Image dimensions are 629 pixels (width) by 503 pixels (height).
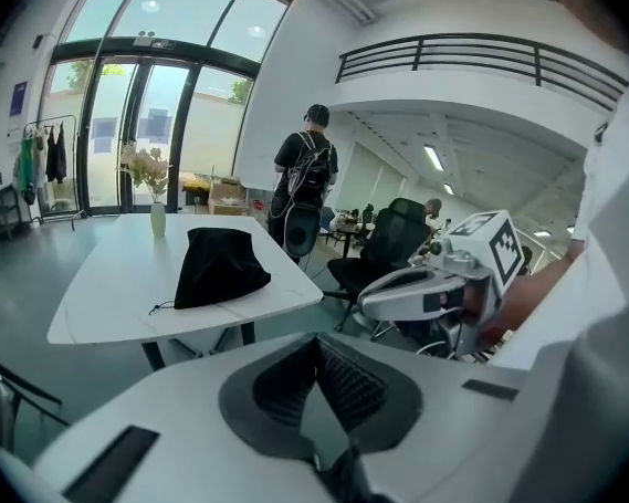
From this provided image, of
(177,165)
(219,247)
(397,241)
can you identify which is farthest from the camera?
(177,165)

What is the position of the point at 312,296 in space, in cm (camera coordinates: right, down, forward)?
(-0.7, 13.3, 48.0)

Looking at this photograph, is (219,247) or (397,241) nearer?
(219,247)

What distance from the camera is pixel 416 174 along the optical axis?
4468 millimetres

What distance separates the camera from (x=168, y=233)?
1.705 ft

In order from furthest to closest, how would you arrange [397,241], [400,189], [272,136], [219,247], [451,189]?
[400,189], [451,189], [272,136], [397,241], [219,247]

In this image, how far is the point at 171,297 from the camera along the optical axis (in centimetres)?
30.9

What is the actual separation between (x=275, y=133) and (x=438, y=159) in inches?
121.98

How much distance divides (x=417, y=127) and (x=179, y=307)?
12.689 feet

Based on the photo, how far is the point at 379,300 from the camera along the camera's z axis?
14.7 centimetres

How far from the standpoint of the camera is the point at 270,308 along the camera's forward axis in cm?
38.9

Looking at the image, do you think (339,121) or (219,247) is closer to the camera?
(219,247)

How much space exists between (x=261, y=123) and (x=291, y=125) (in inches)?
21.52

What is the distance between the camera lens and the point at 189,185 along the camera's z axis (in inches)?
81.52

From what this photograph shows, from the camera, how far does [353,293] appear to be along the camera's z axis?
1.23 m

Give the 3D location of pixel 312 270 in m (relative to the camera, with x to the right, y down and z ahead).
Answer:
(-0.029, 0.242, 2.132)

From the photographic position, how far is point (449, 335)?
13.5cm

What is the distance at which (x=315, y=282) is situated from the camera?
189.3cm

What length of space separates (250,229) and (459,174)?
16.319 ft

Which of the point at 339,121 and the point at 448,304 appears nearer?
the point at 448,304

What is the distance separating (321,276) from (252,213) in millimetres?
1298

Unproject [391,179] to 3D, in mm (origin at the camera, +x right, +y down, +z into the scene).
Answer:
(2347, -2190, 4584)

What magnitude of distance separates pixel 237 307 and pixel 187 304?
0.371 ft
